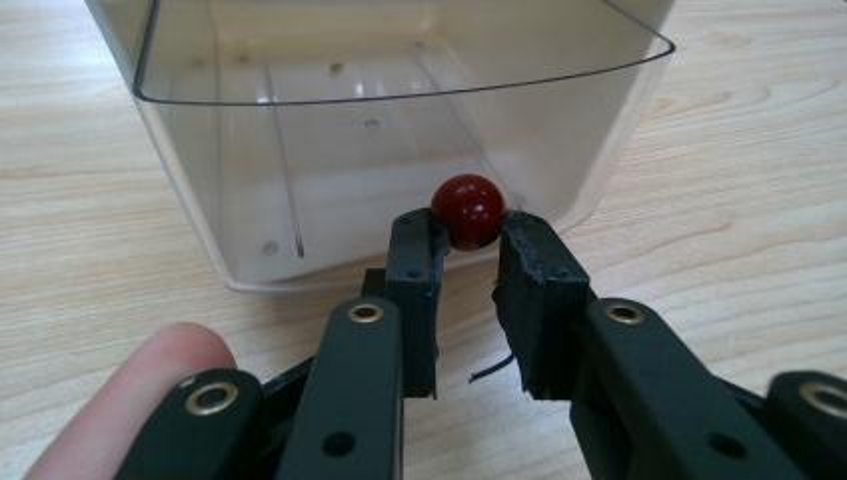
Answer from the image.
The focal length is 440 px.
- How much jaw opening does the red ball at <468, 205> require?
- About 1.7 cm, judging by the image.
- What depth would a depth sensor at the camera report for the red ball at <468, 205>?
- That's 10.5 cm.
